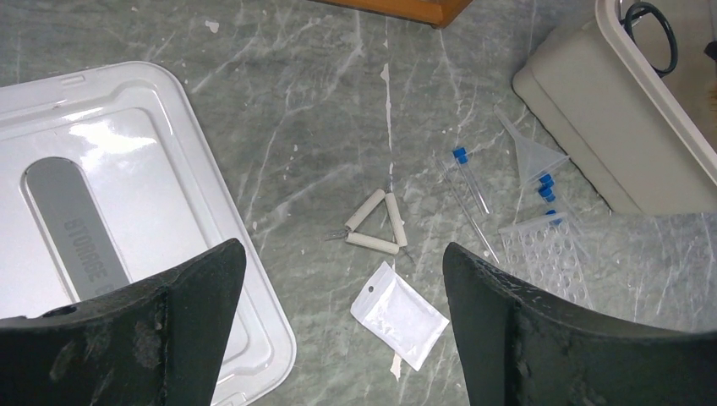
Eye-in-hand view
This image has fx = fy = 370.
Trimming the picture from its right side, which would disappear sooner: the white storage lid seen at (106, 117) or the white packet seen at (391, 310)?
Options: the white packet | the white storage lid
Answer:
the white packet
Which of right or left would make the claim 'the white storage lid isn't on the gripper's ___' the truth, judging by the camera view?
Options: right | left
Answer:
right
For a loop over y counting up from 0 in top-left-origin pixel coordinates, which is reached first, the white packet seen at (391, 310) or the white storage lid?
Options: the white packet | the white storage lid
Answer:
the white storage lid
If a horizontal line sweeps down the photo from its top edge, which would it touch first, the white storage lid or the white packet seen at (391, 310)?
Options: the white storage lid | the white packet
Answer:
the white storage lid
